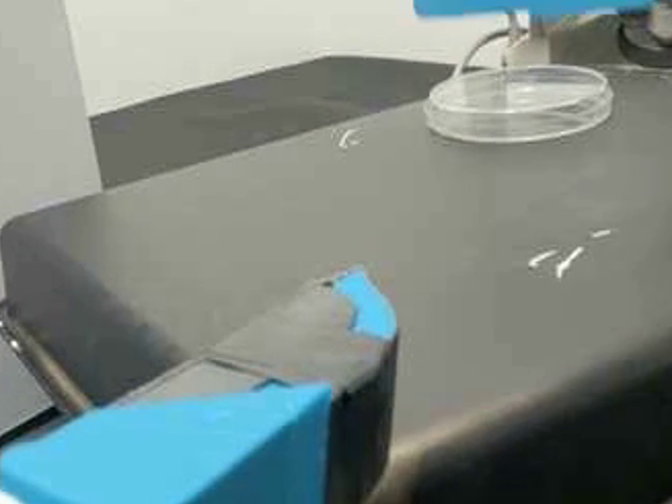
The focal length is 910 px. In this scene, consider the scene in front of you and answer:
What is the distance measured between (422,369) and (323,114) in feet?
3.060

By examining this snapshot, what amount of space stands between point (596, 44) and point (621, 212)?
39.9cm

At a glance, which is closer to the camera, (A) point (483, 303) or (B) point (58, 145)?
(A) point (483, 303)

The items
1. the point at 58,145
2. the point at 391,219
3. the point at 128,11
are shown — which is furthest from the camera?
the point at 128,11

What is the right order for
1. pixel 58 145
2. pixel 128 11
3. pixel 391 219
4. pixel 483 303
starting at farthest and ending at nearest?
pixel 128 11, pixel 58 145, pixel 391 219, pixel 483 303

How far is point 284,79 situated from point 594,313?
119.7cm

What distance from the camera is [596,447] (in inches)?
9.58

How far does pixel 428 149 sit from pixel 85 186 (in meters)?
0.180

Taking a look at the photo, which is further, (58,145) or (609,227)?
(58,145)

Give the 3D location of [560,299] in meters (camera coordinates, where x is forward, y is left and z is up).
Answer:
(0.282, -0.065, -0.013)

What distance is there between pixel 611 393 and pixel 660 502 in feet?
0.115

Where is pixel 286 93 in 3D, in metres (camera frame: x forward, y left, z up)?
(1.319, 0.071, 0.230)

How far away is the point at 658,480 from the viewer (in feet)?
0.842

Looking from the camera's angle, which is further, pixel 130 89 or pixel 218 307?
pixel 130 89

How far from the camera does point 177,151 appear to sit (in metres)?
1.086

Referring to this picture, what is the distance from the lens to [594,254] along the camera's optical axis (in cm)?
31.1

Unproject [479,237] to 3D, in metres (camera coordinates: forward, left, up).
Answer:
(0.333, -0.050, 0.005)

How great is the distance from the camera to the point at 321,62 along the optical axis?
151.6cm

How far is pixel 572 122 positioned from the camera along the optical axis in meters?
0.444

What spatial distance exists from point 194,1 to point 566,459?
127.6 cm

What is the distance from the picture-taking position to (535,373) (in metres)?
0.245

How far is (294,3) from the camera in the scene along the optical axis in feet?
5.018

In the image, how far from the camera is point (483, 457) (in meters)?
0.224
